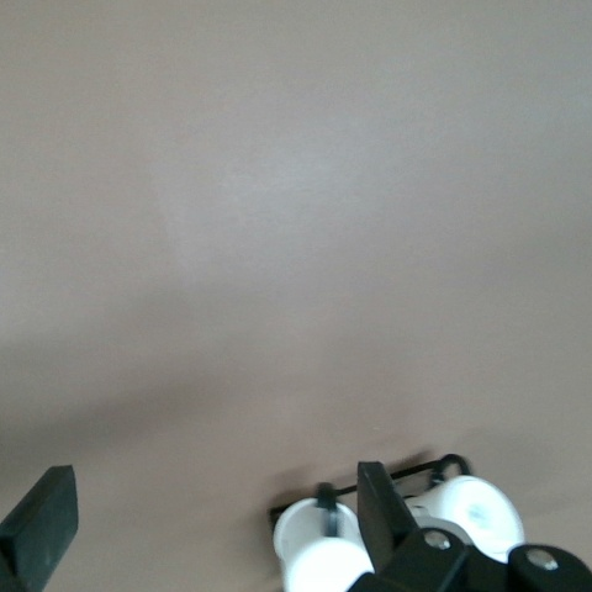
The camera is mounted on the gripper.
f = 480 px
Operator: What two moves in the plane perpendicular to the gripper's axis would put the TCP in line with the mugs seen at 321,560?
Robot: 81 millimeters to the right / 219 millimeters down
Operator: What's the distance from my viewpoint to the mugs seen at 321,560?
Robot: 446 millimeters
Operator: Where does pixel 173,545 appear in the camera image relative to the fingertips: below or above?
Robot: below
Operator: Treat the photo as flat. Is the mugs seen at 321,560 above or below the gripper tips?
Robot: below
